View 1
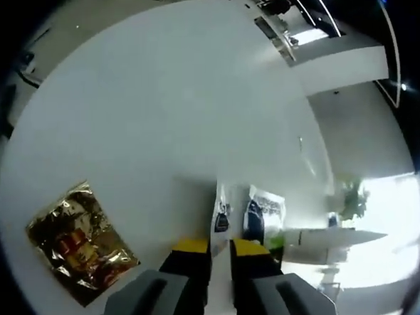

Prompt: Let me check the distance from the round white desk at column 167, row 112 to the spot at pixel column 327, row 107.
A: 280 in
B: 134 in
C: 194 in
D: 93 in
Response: B: 134 in

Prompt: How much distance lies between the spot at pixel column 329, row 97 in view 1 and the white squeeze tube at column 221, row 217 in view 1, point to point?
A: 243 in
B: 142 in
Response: B: 142 in

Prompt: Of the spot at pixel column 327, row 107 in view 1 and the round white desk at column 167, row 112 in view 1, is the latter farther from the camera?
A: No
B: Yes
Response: A: No

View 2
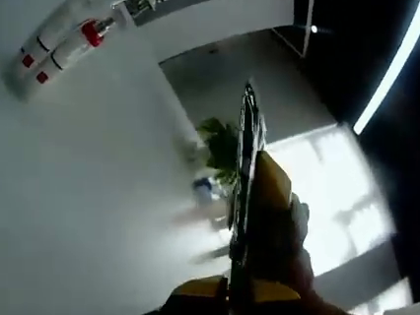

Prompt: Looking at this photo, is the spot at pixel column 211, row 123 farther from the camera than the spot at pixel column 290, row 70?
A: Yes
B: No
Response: B: No

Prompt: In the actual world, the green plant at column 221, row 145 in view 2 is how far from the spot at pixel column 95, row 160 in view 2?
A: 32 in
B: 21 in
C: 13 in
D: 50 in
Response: A: 32 in

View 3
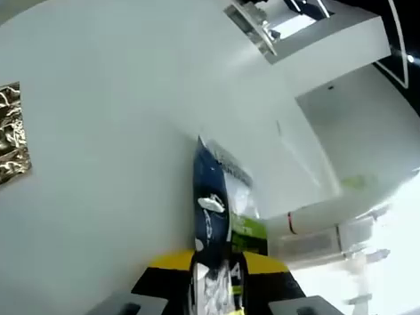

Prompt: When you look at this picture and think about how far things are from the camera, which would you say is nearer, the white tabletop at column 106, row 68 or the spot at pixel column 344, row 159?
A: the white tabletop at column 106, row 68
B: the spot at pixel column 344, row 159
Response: A: the white tabletop at column 106, row 68

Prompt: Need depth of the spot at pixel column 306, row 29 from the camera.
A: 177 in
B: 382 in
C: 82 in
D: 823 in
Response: C: 82 in

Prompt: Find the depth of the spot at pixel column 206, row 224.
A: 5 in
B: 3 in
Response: A: 5 in

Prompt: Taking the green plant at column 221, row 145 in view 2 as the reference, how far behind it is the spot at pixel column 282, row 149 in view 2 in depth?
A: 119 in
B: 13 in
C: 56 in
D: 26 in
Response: C: 56 in

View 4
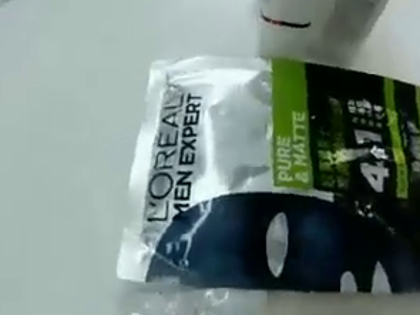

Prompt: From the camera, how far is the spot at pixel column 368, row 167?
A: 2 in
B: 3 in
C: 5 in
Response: C: 5 in

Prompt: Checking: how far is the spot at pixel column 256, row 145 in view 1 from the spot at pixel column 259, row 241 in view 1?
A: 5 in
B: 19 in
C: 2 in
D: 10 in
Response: A: 5 in

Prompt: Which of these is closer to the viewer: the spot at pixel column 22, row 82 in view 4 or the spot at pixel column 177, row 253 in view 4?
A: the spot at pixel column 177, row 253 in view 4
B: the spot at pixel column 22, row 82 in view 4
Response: A: the spot at pixel column 177, row 253 in view 4

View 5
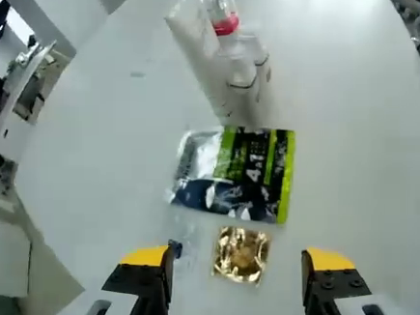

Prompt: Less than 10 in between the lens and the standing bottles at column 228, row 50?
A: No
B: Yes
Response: B: Yes

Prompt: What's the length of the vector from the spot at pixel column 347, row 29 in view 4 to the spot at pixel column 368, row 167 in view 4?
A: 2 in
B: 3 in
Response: B: 3 in

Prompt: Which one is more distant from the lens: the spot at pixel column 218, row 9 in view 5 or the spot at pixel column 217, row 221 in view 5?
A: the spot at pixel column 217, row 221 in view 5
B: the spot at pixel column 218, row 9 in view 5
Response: A: the spot at pixel column 217, row 221 in view 5

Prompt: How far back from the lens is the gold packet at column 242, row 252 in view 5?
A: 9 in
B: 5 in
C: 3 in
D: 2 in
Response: A: 9 in

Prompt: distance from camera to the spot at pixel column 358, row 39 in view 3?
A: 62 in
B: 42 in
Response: A: 62 in

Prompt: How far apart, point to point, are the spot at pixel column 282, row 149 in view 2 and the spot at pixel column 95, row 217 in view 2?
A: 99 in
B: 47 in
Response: A: 99 in

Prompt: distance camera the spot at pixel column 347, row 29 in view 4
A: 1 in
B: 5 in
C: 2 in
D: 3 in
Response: B: 5 in

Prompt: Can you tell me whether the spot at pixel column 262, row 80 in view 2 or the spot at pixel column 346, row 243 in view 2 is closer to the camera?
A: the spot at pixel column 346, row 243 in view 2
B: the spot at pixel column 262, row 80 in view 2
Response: A: the spot at pixel column 346, row 243 in view 2

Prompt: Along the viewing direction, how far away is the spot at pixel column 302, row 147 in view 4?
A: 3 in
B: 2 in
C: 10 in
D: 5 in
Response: D: 5 in

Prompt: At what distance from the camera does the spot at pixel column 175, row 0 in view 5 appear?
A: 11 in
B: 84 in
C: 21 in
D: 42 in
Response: C: 21 in

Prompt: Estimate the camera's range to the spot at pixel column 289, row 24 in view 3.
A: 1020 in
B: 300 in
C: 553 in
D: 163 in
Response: D: 163 in

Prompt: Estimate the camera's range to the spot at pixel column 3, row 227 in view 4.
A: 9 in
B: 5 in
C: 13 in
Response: B: 5 in

